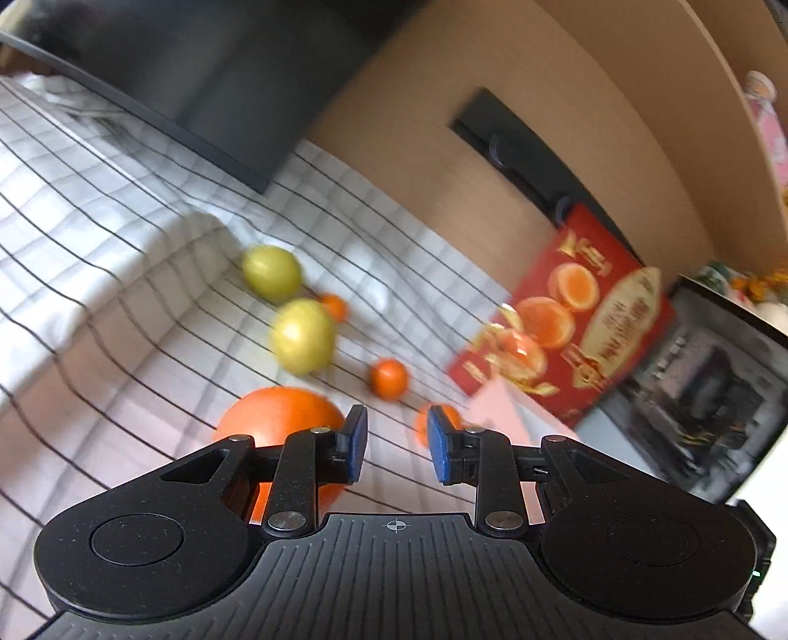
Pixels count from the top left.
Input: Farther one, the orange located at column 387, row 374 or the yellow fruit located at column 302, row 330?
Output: I think the orange.
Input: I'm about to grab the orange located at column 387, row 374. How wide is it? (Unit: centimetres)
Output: It measures about 4.0 centimetres.
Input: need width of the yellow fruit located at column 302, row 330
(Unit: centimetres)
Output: 5.8 centimetres wide.
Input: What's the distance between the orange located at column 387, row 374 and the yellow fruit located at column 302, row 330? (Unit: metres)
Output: The distance is about 0.109 metres.
